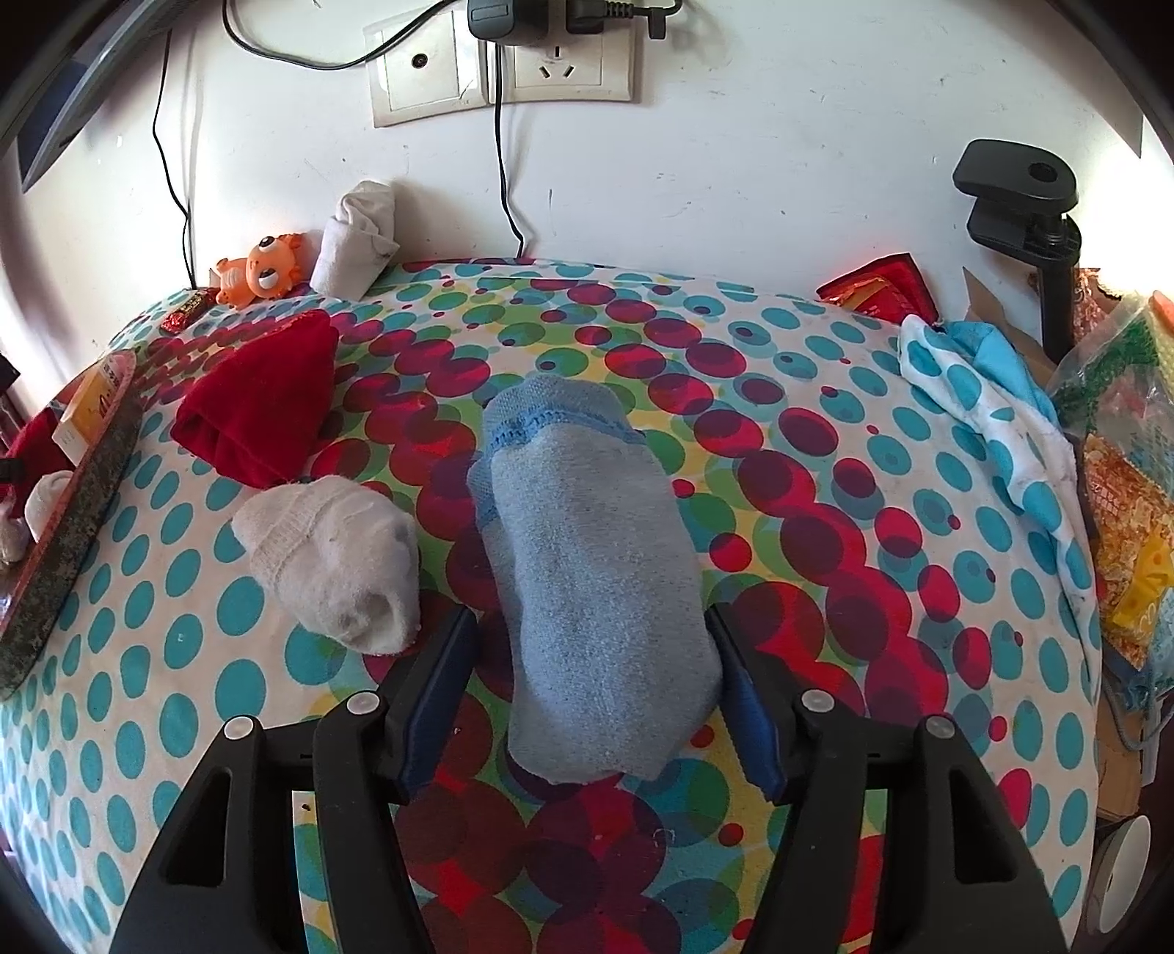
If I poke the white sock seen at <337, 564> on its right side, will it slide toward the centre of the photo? no
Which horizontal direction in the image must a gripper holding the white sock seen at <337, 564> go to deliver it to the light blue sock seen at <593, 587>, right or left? right
